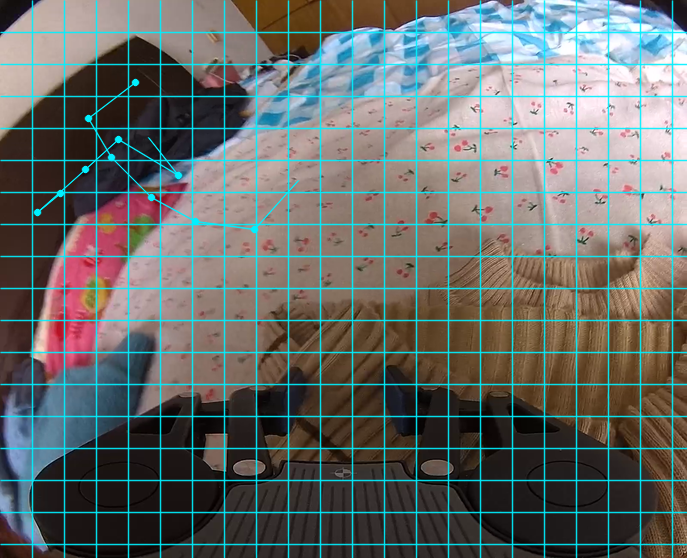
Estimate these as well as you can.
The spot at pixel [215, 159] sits 54.3 cm from the camera.
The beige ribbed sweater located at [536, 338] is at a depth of 13.2 cm.
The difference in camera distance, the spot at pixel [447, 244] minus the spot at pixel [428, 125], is -5.1 cm.
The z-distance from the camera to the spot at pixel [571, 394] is 11.4 cm.
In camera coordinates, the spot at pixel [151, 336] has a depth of 31.9 cm.
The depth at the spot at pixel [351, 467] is 6.0 cm.
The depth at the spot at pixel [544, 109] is 21.0 cm.
